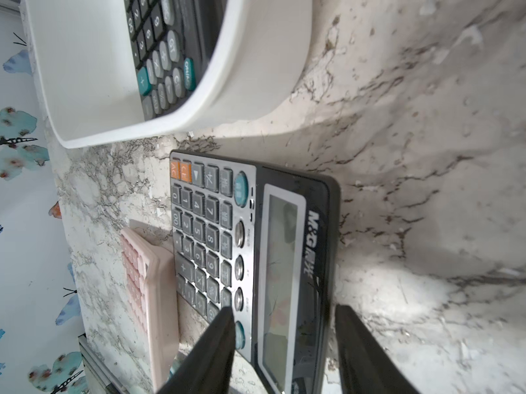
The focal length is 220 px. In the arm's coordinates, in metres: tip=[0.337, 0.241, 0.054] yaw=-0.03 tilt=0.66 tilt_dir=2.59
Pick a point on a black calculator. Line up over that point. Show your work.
Black calculator: at (174, 28)
Where the gripper would land: (297, 304)
Gap right in the picture ~ -0.083 m
Gap up in the picture ~ 0.136 m
Picture right, in the arm's axes = (cos(yaw), sin(yaw)) = (cos(-0.03), sin(-0.03)) = (1.000, -0.030)
Picture up, in the arm's axes = (-sin(yaw), cos(yaw)) = (0.030, 1.000)
Move = gap right * picture right + gap up * picture up = -0.083 * (1.000, -0.030) + 0.136 * (0.030, 1.000) = (-0.079, 0.138) m
Goal = tip + move = (0.337, 0.241) + (-0.079, 0.138) = (0.258, 0.379) m
Length of the move = sqrt((-0.079)**2 + 0.138**2) = 0.159 m
Lined up to begin with (within 0.02 m)? 0.159 >= 0.02, so no
